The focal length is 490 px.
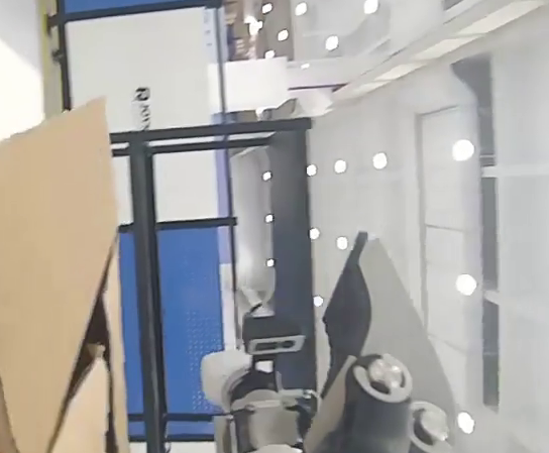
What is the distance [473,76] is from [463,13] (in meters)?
0.701

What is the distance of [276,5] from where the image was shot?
230.02 inches

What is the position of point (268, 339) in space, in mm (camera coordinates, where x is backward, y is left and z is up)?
(-565, 6, -126)

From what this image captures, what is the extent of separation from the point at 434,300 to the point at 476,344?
576 mm

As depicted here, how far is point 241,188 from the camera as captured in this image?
3267 mm

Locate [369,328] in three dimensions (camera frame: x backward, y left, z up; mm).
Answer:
(-104, -18, -20)

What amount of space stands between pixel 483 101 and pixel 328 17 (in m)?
1.876

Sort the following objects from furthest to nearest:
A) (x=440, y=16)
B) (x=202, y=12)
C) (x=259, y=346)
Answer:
(x=440, y=16)
(x=202, y=12)
(x=259, y=346)

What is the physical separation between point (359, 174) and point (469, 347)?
224.7 centimetres

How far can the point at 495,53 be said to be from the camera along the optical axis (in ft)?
17.159

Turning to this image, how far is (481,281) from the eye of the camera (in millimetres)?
5294

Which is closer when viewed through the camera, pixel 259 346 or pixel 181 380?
pixel 259 346

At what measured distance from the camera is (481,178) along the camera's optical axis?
5287mm

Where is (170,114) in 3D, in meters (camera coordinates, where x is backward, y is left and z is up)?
(-3.093, 0.652, 0.728)

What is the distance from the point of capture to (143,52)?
3.026 m

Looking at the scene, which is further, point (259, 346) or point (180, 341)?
point (180, 341)

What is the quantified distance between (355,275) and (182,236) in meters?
3.126

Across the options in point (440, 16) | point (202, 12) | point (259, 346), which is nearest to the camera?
point (259, 346)

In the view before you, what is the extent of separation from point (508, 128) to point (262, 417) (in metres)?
5.149

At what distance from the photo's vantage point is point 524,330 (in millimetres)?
4998

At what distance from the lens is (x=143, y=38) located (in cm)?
301.6

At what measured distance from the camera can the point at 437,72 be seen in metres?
5.588
